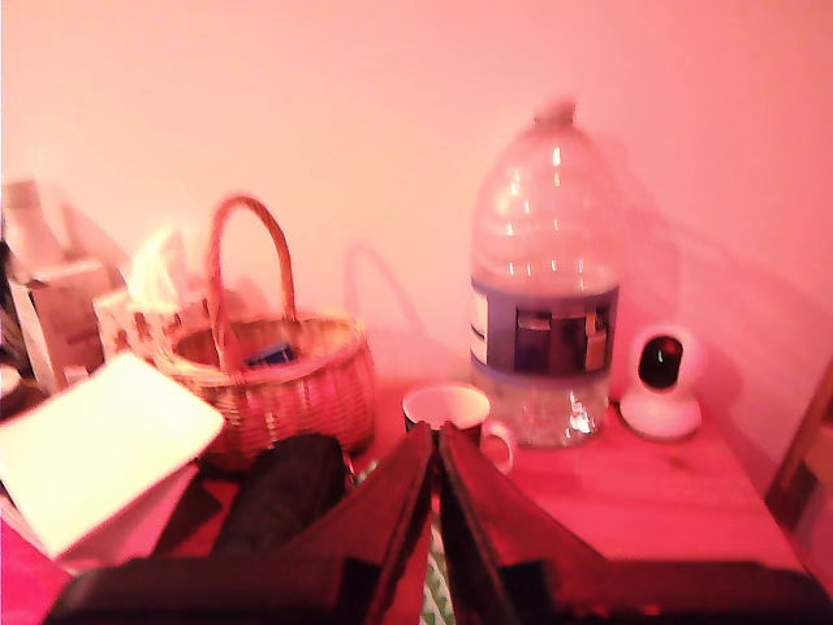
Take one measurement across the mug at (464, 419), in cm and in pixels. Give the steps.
Physical span ~ 11.3 cm
Opposite edges: (407, 394), (516, 442)
Span in the image = sqrt((516 - 407)**2 + (442 - 394)**2) = 119 px
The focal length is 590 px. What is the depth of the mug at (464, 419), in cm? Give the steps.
Depth = focal length * physical span / span in the image = 590 * 11.3 / 119 = 56.0 cm
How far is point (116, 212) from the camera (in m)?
0.759
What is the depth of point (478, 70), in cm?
62.3
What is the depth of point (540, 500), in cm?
54.5
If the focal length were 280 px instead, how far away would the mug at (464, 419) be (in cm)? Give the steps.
Depth = focal length * physical span / span in the image = 280 * 11.3 / 119 = 26.6 cm
